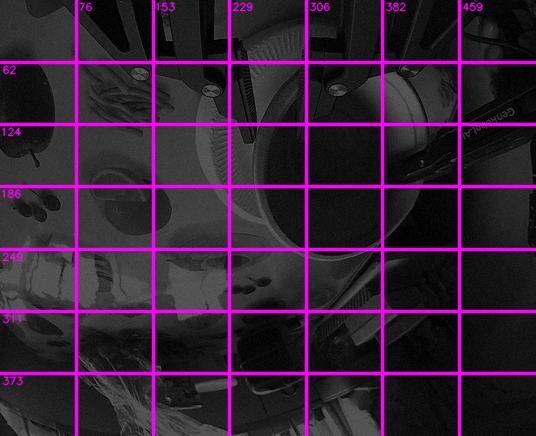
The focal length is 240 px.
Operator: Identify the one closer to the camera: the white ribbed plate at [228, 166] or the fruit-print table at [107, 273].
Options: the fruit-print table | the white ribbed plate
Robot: the white ribbed plate
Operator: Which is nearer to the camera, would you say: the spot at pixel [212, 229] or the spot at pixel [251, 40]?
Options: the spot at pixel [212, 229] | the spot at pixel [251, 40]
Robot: the spot at pixel [251, 40]
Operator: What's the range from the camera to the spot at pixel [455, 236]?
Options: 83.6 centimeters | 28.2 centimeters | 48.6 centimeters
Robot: 83.6 centimeters
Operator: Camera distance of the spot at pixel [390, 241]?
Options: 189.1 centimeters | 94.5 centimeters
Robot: 94.5 centimeters
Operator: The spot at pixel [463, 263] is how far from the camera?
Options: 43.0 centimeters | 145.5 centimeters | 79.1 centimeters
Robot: 79.1 centimeters
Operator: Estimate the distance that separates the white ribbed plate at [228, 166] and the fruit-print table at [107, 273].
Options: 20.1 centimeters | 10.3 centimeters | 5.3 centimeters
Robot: 20.1 centimeters
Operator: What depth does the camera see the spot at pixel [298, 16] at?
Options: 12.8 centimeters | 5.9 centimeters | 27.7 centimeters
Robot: 12.8 centimeters
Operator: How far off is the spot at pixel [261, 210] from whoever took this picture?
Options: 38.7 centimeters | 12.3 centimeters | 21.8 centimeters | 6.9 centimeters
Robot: 12.3 centimeters
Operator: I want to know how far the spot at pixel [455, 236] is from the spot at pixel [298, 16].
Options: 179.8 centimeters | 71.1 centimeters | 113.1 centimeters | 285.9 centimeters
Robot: 113.1 centimeters
